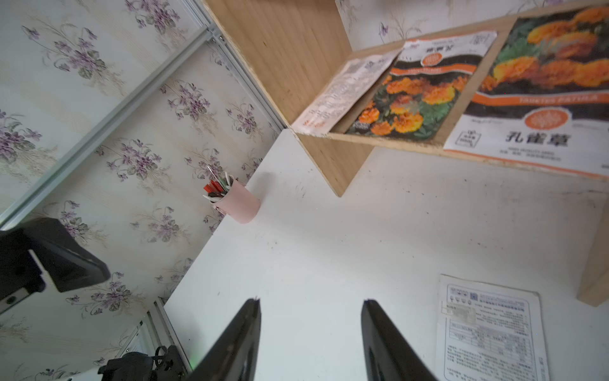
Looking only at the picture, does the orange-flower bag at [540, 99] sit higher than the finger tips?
Yes
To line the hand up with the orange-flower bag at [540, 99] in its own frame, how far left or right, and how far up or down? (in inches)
Right 7.5 in and up 2.8 in
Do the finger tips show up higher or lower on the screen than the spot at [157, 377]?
Higher
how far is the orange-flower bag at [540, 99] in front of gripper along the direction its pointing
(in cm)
Around 12.7 cm
